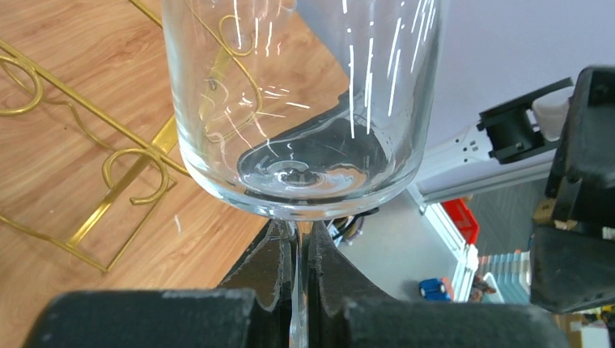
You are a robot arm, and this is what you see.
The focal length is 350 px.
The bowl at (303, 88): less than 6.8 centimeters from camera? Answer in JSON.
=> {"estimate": false}
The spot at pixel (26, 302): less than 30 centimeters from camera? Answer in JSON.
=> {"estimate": false}
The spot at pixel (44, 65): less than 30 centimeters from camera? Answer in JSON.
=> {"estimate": false}
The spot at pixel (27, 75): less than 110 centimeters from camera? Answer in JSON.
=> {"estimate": true}
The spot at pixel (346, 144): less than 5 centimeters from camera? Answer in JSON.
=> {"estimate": false}
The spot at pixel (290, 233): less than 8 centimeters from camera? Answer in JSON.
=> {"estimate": false}
